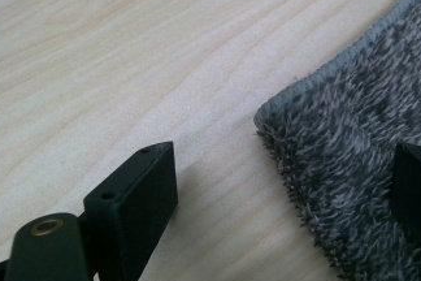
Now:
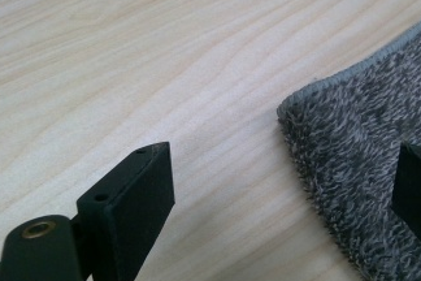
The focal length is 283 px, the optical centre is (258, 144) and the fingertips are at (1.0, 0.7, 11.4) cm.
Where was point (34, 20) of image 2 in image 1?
[4, 27]
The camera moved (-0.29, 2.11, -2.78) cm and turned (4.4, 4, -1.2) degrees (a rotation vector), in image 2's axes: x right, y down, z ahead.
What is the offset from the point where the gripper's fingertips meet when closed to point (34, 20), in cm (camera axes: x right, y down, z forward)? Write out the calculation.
Match in image 1: (4, 27)
Lens distortion: small
Without the rotation = (4, 27) rotated by (-4.4, -4, 1.2) degrees = (-23, 39)
Disparity in x = -23 - 34 = -57 px
Pixels from centre = -23 - 258 = -281 px
Depth = (focal length * move right - pixels from centre * move ahead) / disparity = (283 * (-0.29) - (-281) * (-2.78)) / (-57) = (-82.07 - 781.18) / (-57) = -863.25 / (-57) = 15.1 cm
Right of the camera ~ -12.1 cm
Down from the camera ~ -6.7 cm
Offset = (right, down, depth) - fingertips = (-12.1, -6.7, 15.1) - (1.0, 0.7, 11.4) = (-13.1, -7.4, 3.7) cm
If I closed now, would that point be between the fingertips? no
